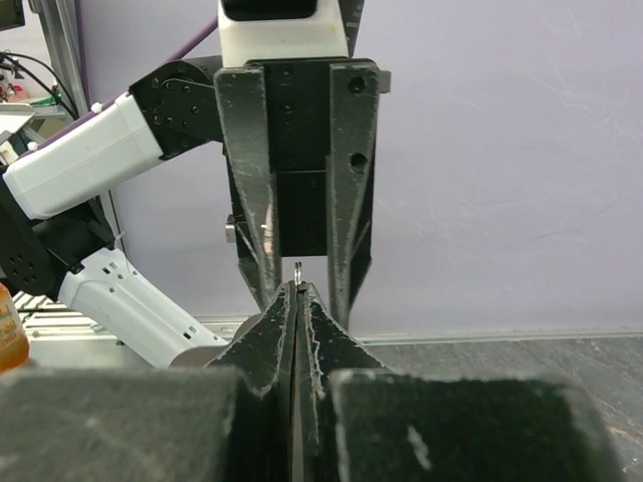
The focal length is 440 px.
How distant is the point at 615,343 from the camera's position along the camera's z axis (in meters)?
0.69

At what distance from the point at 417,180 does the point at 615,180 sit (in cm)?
30.2

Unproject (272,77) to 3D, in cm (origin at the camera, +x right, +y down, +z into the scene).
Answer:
(-2.2, -7.3, 19.3)

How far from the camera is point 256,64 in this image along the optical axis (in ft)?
0.63

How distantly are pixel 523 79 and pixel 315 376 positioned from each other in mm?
657

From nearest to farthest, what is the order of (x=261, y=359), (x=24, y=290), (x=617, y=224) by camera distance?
1. (x=261, y=359)
2. (x=24, y=290)
3. (x=617, y=224)

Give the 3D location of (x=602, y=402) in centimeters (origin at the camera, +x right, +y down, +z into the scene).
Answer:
(37.3, 21.5, 59.0)

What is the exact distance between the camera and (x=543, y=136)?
0.65 meters

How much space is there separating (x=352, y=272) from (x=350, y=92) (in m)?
0.09

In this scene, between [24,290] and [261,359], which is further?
[24,290]

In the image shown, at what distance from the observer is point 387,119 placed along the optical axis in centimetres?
63.5

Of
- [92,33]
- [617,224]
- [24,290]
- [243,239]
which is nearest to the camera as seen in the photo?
[243,239]

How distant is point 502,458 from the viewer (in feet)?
0.10

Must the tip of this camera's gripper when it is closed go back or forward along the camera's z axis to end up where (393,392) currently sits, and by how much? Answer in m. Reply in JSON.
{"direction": "back", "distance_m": 0.116}

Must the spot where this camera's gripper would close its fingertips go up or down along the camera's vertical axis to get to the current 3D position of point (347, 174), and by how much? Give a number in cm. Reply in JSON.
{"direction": "up", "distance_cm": 4.6}

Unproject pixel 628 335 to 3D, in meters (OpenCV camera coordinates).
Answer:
(0.490, 0.152, 0.710)

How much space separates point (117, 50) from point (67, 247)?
33.1 centimetres

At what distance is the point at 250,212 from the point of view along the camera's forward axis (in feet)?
0.61

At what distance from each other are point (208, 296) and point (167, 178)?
0.22m

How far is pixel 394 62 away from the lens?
1.974 ft

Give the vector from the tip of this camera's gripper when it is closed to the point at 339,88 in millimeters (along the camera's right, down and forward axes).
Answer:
(16, -82, 36)

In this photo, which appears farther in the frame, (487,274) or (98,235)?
(487,274)

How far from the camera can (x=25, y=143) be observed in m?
0.51

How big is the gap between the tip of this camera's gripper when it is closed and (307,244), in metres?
0.09

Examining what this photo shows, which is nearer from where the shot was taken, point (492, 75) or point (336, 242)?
point (336, 242)

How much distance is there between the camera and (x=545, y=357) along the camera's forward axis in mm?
669

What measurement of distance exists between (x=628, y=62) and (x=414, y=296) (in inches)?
17.89
